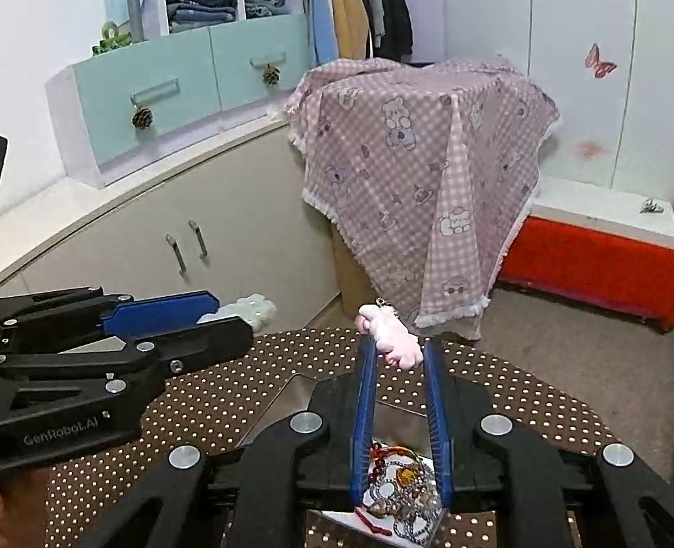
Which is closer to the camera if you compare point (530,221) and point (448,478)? point (448,478)
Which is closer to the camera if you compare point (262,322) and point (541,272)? point (262,322)
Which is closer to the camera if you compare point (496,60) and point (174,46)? point (174,46)
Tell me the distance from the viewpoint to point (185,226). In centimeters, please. 87.2cm
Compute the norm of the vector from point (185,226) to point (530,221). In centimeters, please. 106.3cm
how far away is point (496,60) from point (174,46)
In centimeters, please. 107.7cm
